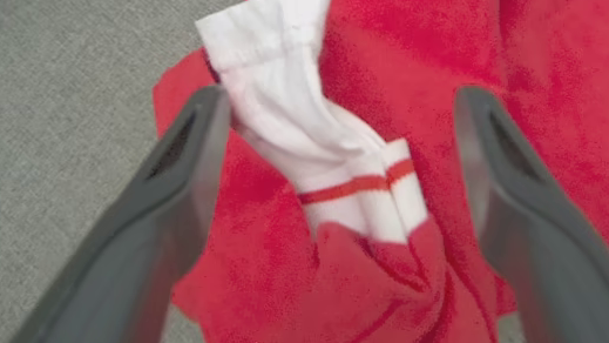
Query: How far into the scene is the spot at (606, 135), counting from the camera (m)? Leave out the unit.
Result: 0.197
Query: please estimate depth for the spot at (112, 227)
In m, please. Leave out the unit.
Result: 0.081
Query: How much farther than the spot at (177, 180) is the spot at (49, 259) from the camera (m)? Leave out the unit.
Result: 0.144
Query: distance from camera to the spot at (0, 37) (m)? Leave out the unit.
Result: 0.248
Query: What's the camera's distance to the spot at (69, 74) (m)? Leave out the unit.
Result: 0.239
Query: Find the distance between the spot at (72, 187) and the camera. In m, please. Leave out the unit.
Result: 0.233
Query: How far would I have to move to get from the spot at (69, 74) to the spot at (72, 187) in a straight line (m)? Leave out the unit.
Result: 0.047
